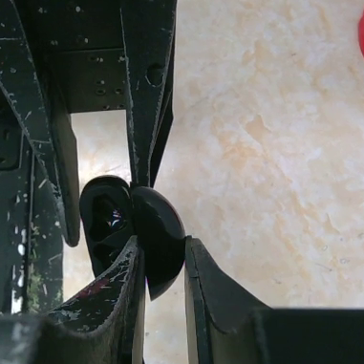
I need to line up with the case lid seen at x=158, y=234. How far sideways, in centimeters? -> 0.4 to the left
